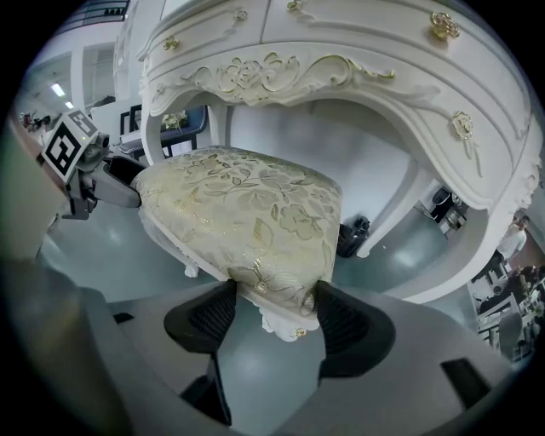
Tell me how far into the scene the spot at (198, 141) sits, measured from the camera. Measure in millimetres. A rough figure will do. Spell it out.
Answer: six hundred forty-six millimetres
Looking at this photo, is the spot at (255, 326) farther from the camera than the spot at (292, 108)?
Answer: no
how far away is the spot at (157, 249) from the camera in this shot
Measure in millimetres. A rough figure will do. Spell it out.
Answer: four hundred sixty-six millimetres
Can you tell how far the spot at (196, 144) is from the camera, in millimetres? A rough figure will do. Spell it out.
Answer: five hundred fifty-eight millimetres
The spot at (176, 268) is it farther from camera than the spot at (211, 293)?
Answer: yes
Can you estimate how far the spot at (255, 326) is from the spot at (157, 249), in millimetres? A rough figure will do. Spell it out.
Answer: five hundred thirty-eight millimetres
